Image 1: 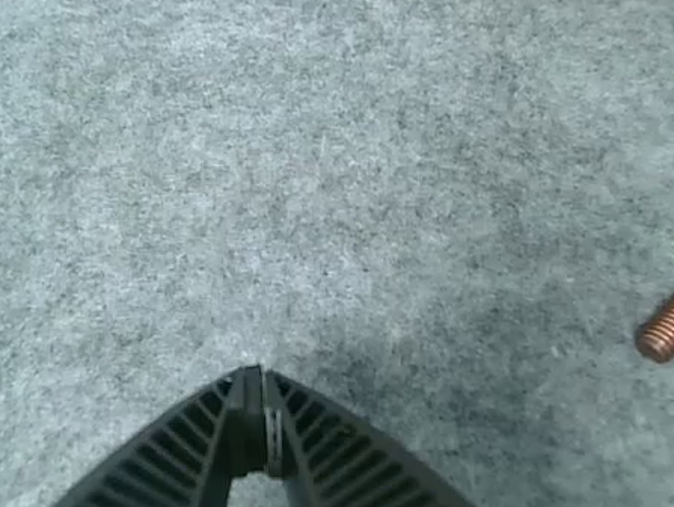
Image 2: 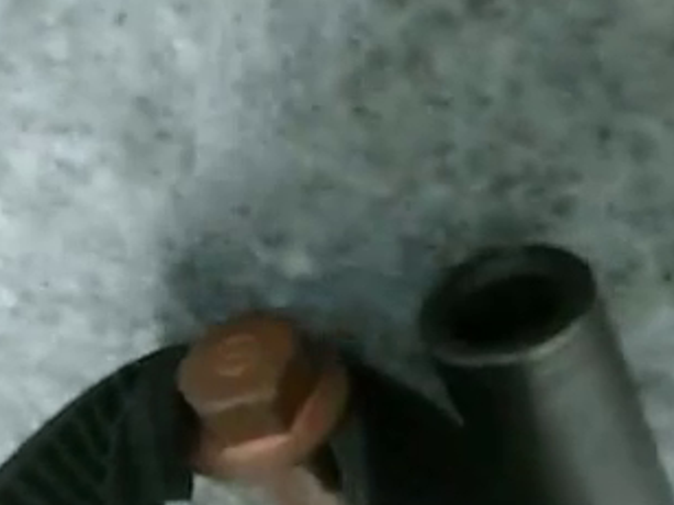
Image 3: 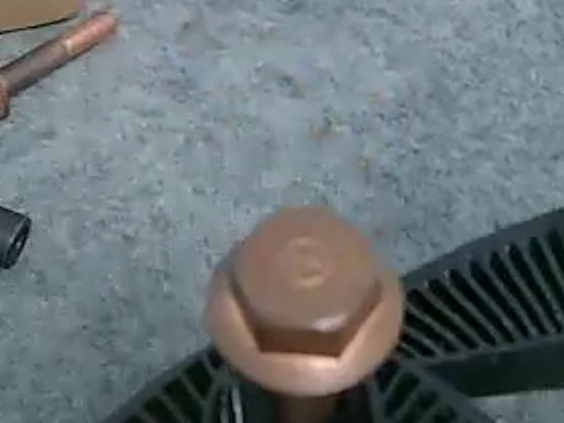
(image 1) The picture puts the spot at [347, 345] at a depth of seventeen centimetres.
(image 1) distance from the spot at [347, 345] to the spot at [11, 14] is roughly fourteen centimetres
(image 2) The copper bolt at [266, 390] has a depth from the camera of ten centimetres.
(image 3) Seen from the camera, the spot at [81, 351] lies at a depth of twenty-five centimetres.
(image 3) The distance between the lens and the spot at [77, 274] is twenty-six centimetres.
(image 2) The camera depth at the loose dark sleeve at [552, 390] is nine centimetres.
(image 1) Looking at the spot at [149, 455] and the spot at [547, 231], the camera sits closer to the spot at [149, 455].
